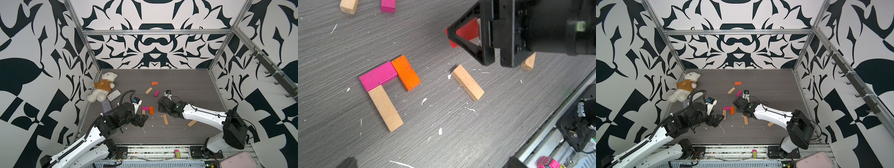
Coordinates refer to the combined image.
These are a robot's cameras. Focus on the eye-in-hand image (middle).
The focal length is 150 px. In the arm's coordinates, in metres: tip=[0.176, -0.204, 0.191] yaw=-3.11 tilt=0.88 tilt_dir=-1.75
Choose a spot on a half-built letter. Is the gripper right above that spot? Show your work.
Half-built letter: pixel (378, 76)
Going straight down, the gripper lands at: (400, 154)
Error right in the picture ≈ -0.048 m
Error up in the picture ≈ 0.119 m
Picture right, in the arm's axes = (cos(yaw), sin(yaw)) = (cos(-3.11), sin(-3.11)) = (-1.000, -0.032)
Picture up, in the arm's axes = (-sin(yaw), cos(yaw)) = (0.032, -1.000)
Move = error right * picture right + error up * picture up = -0.048 * (-1.000, -0.032) + 0.119 * (0.032, -1.000) = (0.052, -0.117) m
Target = tip + move = (0.176, -0.204) + (0.052, -0.117) = (0.228, -0.321) m
Distance to move = sqrt(0.052^2 + (-0.117)^2) = 0.128 m
Lined up (within 0.02 m)? 0.128 >= 0.02, so no
